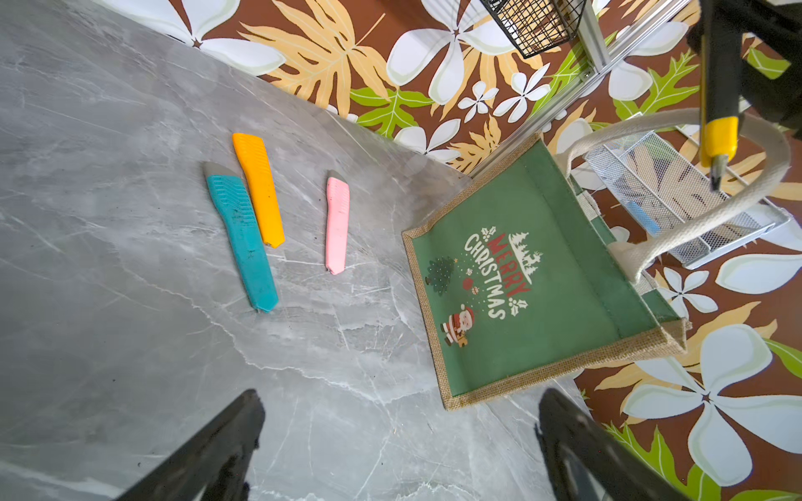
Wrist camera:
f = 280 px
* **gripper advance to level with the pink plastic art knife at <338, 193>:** 32.2 cm
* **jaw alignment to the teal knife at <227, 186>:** 17.5 cm to the left and 1.1 cm up
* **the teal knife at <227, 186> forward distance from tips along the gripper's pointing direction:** 21.9 cm
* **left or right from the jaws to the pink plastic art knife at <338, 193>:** left
